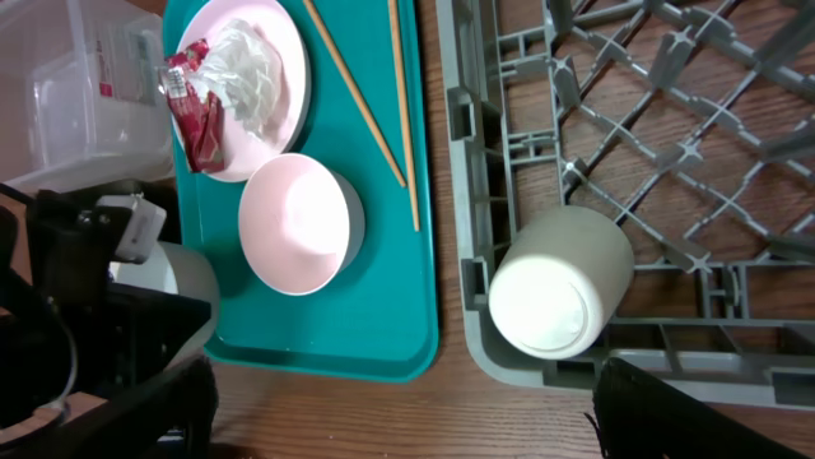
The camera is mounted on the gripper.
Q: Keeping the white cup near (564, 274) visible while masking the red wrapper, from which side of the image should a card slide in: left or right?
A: left
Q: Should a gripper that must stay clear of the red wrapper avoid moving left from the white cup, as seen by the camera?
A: yes
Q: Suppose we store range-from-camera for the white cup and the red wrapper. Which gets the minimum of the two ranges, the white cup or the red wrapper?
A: the white cup
